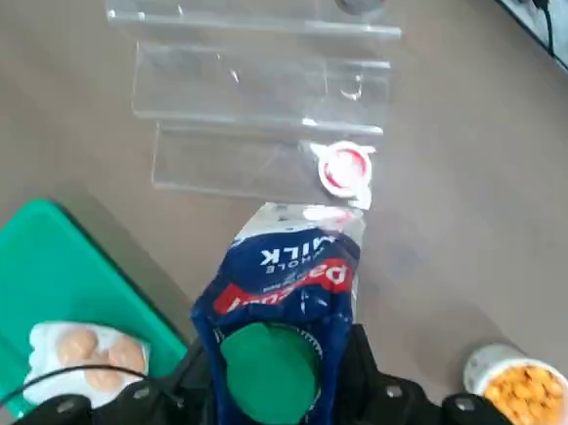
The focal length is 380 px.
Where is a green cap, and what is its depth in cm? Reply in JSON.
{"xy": [271, 360], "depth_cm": 9.8}
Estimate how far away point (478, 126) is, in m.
0.480
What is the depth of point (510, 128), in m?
0.477
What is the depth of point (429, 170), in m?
0.490
